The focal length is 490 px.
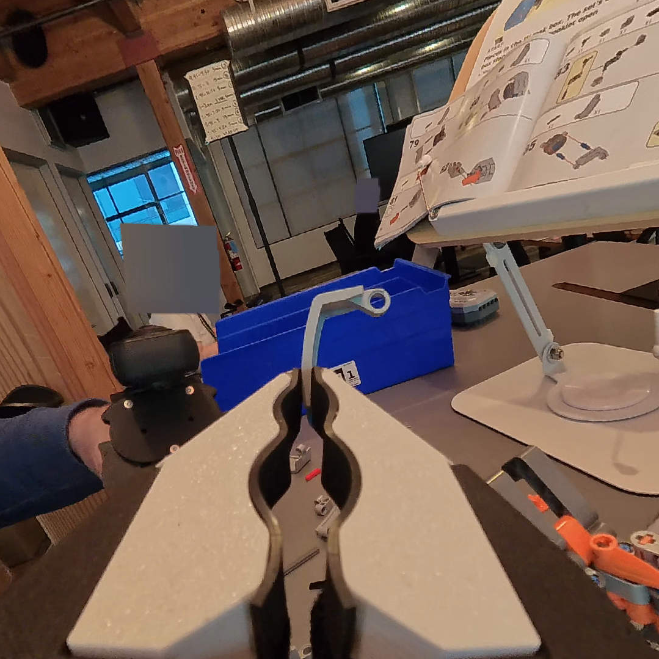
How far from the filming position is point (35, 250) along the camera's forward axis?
77.2cm

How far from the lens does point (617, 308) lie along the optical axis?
1.954 ft

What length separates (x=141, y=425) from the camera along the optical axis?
0.306 metres

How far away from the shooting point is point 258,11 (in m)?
4.538

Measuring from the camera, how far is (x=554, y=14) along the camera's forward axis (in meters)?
0.435

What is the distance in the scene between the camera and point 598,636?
60mm

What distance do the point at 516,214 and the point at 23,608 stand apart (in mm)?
360

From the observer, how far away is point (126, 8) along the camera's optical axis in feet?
14.173

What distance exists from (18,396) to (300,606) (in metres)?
0.601

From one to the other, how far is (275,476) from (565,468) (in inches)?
12.12

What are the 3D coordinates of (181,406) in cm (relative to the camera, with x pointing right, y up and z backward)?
(-9.9, -5.6, -32.0)

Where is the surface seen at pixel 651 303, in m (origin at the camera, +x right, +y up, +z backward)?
(0.358, 0.017, -0.583)

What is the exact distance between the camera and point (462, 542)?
0.244 ft

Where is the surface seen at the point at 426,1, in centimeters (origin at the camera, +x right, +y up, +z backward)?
(86.4, 285.2, -521.6)

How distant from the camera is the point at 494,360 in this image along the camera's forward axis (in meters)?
0.555
